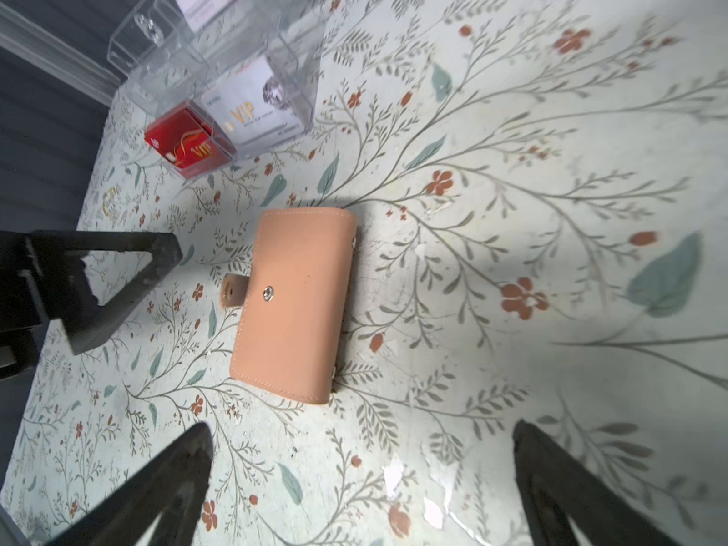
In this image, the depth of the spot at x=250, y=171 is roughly 29cm.
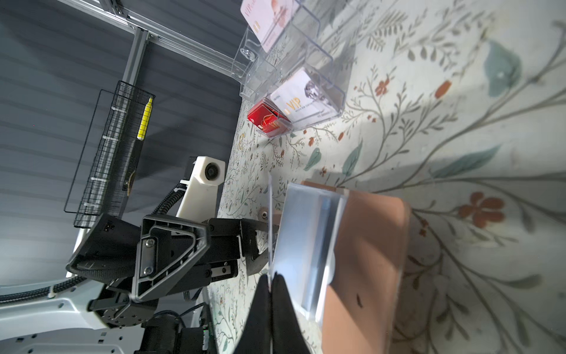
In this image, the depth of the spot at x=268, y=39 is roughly 24cm.
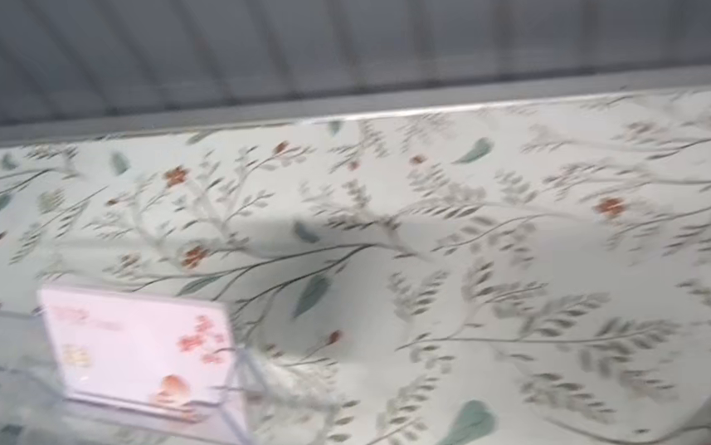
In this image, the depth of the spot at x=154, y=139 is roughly 46cm.
